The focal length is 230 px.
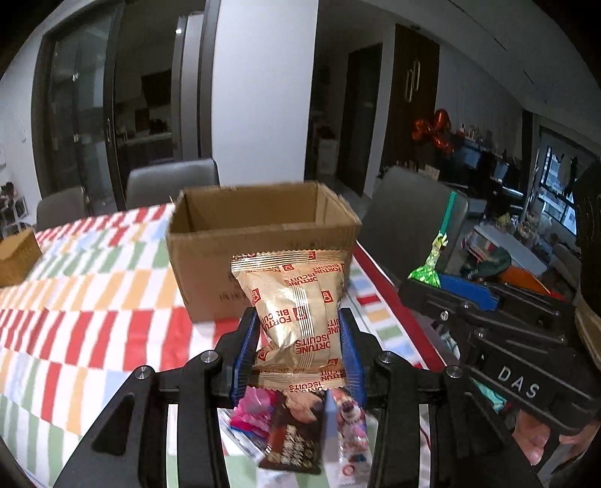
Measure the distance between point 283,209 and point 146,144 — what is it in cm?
338.0

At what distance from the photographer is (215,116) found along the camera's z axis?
3.625ft

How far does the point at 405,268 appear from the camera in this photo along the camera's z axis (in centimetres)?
74.3

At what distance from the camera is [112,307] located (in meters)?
0.30

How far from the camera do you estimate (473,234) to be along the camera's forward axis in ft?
5.09

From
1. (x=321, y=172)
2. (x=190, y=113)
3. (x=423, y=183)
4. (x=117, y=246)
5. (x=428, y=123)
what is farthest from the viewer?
(x=321, y=172)

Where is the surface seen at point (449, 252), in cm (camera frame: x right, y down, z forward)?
(45.6, -0.9, 59.0)

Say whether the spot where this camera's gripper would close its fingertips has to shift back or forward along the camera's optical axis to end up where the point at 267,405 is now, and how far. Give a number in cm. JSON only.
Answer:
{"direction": "forward", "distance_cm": 6.6}

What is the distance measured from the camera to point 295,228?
246mm

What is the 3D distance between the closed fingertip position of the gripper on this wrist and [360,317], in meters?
0.24

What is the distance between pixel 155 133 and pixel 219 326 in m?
3.63

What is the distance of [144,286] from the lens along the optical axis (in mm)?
350

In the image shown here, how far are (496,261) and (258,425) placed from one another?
0.59 m

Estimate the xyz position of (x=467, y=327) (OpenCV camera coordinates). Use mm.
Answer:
(76, 33, 80)

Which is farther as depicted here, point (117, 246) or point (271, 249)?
point (117, 246)

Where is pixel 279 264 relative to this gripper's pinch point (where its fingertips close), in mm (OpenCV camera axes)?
(-10, -30, -4)

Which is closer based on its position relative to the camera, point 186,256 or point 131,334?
point 186,256

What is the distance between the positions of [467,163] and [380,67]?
5.773 feet

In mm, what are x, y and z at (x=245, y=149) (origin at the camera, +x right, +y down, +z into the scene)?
(-315, -641, 1276)

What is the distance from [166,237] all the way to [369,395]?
231 millimetres

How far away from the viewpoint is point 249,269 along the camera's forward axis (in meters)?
0.12

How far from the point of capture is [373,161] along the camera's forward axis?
2.45 meters

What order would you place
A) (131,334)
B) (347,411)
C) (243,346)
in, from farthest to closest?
(131,334)
(347,411)
(243,346)

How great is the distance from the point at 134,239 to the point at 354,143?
3.16 m

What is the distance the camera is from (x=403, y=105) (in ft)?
6.22

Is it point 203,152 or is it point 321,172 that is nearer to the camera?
point 203,152

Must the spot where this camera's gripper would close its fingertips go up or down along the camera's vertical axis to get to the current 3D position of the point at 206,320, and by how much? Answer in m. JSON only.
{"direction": "down", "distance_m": 0.058}
